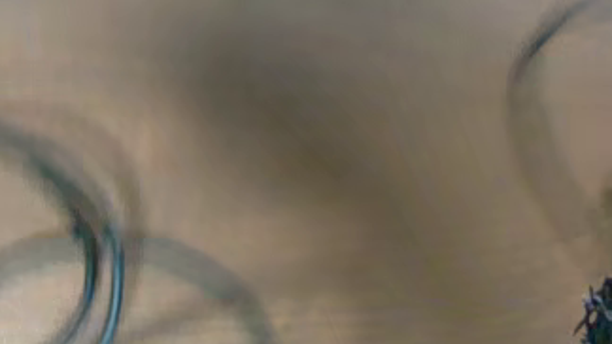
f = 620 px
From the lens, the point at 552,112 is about 34 centimeters away.
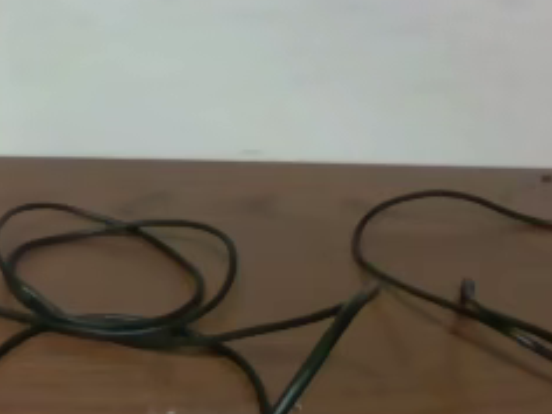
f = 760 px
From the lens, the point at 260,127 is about 63 centimeters away.
